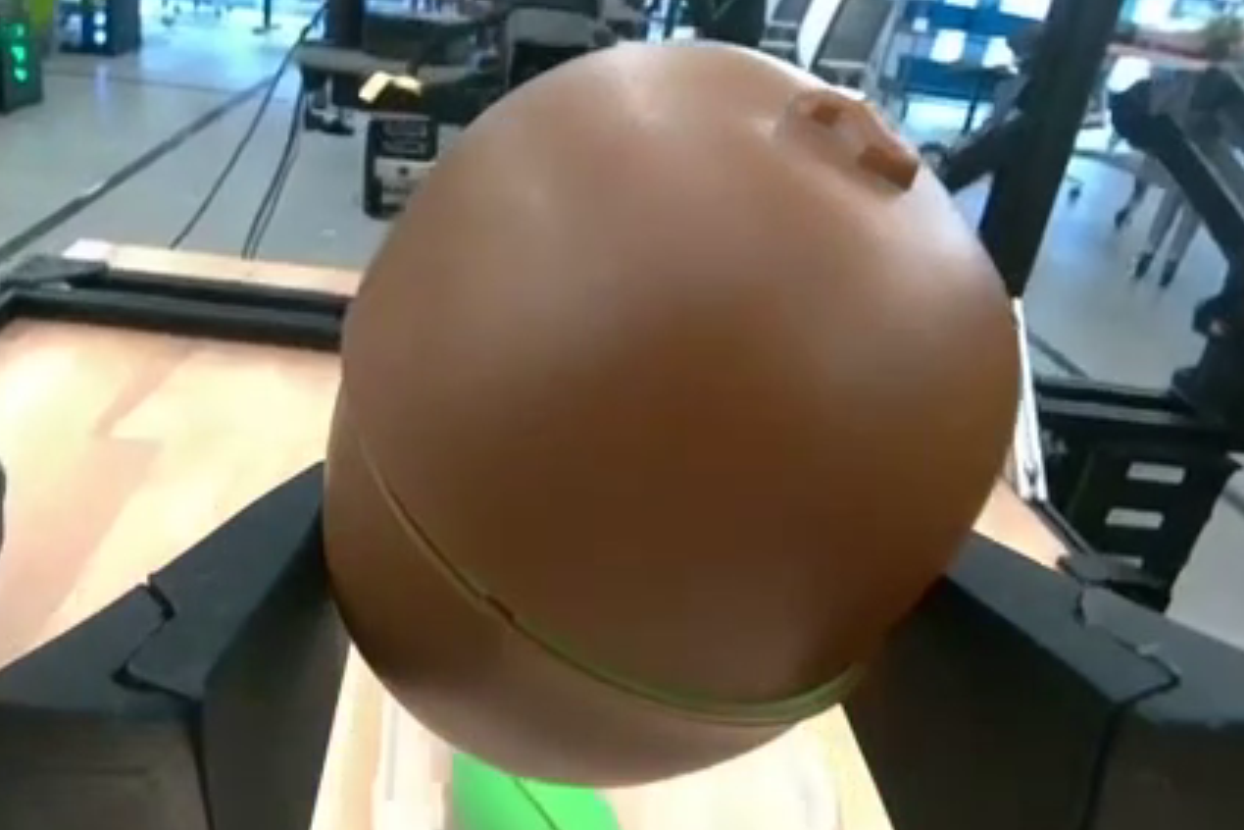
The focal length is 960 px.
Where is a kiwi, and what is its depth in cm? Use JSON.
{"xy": [677, 401], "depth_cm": 6.6}
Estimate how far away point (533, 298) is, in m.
0.069
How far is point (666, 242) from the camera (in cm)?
6.7
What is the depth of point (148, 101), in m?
5.113
